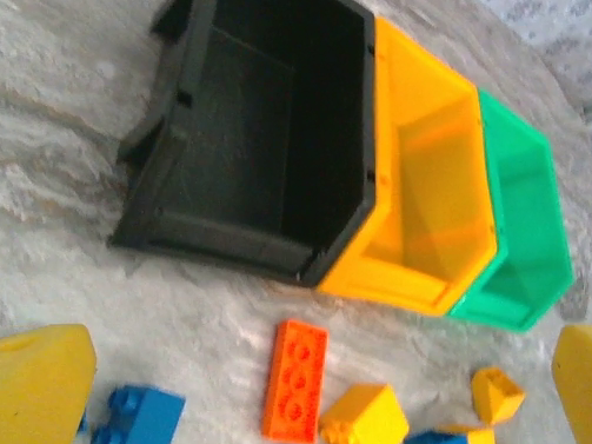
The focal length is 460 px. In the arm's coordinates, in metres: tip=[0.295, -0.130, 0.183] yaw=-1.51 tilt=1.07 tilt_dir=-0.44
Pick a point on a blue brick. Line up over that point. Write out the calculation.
Blue brick: at (134, 421)
Spot straight below the gripper: (84, 372)
Offset right in the picture ≈ 0.016 m
Offset up in the picture ≈ -0.019 m
Picture right, in the arm's axes = (cos(yaw), sin(yaw)) = (cos(-1.51), sin(-1.51)) = (0.061, -0.998)
Picture up, in the arm's axes = (-sin(yaw), cos(yaw)) = (0.998, 0.061)
Move = offset right × picture right + offset up × picture up = 0.016 × (0.061, -0.998) + (-0.019) × (0.998, 0.061) = (-0.018, -0.017) m
Goal = tip + move = (0.295, -0.130) + (-0.018, -0.017) = (0.277, -0.147) m
Length of the move = √((-0.018)² + (-0.017)²) = 0.025 m
Already lined up (within 0.02 m)? 0.025 ≥ 0.02, so no
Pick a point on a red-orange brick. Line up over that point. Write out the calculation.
Red-orange brick: at (297, 380)
Spot straight below the gripper: (84, 372)
Offset right in the picture ≈ 0.118 m
Offset up in the picture ≈ -0.002 m
Picture right, in the arm's axes = (cos(yaw), sin(yaw)) = (cos(-1.51), sin(-1.51)) = (0.061, -0.998)
Picture up, in the arm's axes = (-sin(yaw), cos(yaw)) = (0.998, 0.061)
Move = offset right × picture right + offset up × picture up = 0.118 × (0.061, -0.998) + (-0.002) × (0.998, 0.061) = (0.005, -0.118) m
Goal = tip + move = (0.295, -0.130) + (0.005, -0.118) = (0.300, -0.248) m
Length of the move = √(0.005² + (-0.118)²) = 0.118 m
Already lined up (within 0.02 m)? 0.118 ≥ 0.02, so no
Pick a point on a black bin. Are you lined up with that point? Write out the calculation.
Black bin: at (252, 94)
Spot straight below the gripper: (84, 372)
Offset right in the picture ≈ 0.074 m
Offset up in the picture ≈ 0.180 m
Picture right, in the arm's axes = (cos(yaw), sin(yaw)) = (cos(-1.51), sin(-1.51)) = (0.061, -0.998)
Picture up, in the arm's axes = (-sin(yaw), cos(yaw)) = (0.998, 0.061)
Move = offset right × picture right + offset up × picture up = 0.074 × (0.061, -0.998) + 0.180 × (0.998, 0.061) = (0.184, -0.063) m
Goal = tip + move = (0.295, -0.130) + (0.184, -0.063) = (0.479, -0.193) m
Length of the move = √(0.184² + (-0.063)²) = 0.194 m
Lined up (within 0.02 m)? 0.194 ≥ 0.02, so no
